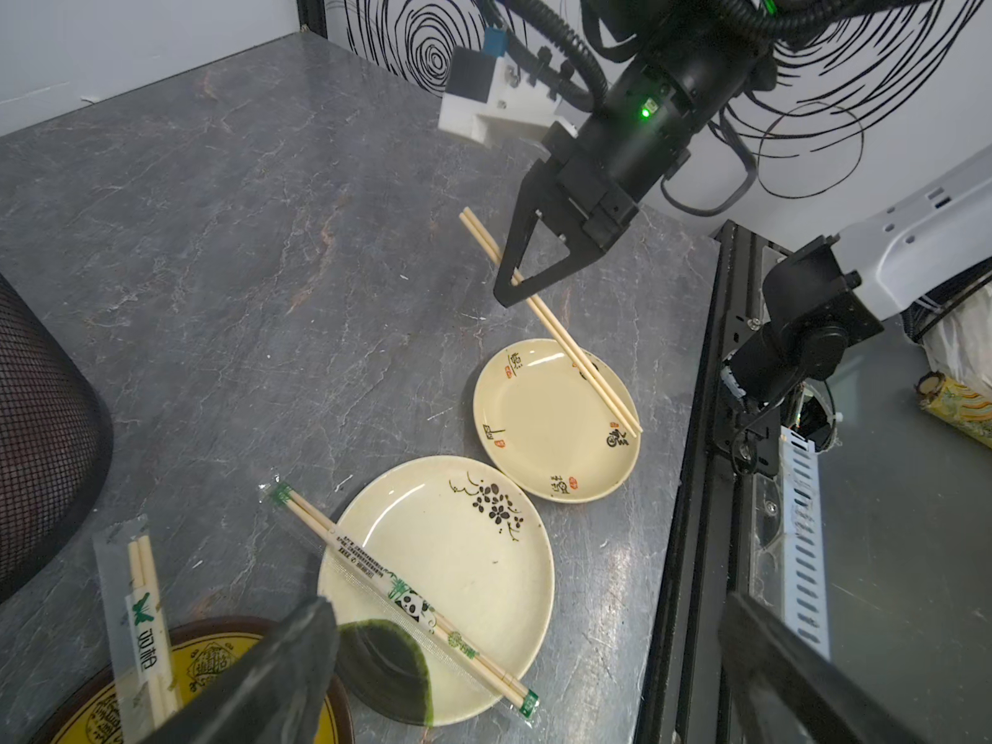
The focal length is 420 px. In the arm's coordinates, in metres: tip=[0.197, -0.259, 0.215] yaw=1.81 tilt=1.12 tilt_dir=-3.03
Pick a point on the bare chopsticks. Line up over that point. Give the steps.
Bare chopsticks: pixel (584, 367)
Spot straight below the gripper: (441, 670)
Offset right in the picture ≈ 0.090 m
Offset up in the picture ≈ 0.193 m
Picture right, in the arm's axes = (cos(yaw), sin(yaw)) = (cos(1.81), sin(1.81)) = (-0.237, 0.972)
Picture up, in the arm's axes = (-sin(yaw), cos(yaw)) = (-0.972, -0.237)
Move = offset right · picture right + offset up · picture up = 0.090 · (-0.237, 0.972) + 0.193 · (-0.972, -0.237) = (-0.209, 0.042) m
Target = tip + move = (0.197, -0.259) + (-0.209, 0.042) = (-0.012, -0.217) m
Distance to move = √((-0.209)² + 0.042²) = 0.213 m
Lined up to begin with (within 0.02 m)? 0.213 ≥ 0.02, so no
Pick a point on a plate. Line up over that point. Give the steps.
Plate: pixel (534, 445)
Spot straight below the gripper: (441, 670)
Offset right in the picture ≈ 0.061 m
Offset up in the picture ≈ 0.151 m
Picture right, in the arm's axes = (cos(yaw), sin(yaw)) = (cos(1.81), sin(1.81)) = (-0.237, 0.972)
Picture up, in the arm's axes = (-sin(yaw), cos(yaw)) = (-0.972, -0.237)
Move = offset right · picture right + offset up · picture up = 0.061 · (-0.237, 0.972) + 0.151 · (-0.972, -0.237) = (-0.161, 0.024) m
Target = tip + move = (0.197, -0.259) + (-0.161, 0.024) = (0.036, -0.235) m
Distance to move = √((-0.161)² + 0.024²) = 0.163 m
Lined up to begin with (within 0.02 m)? 0.163 ≥ 0.02, so no
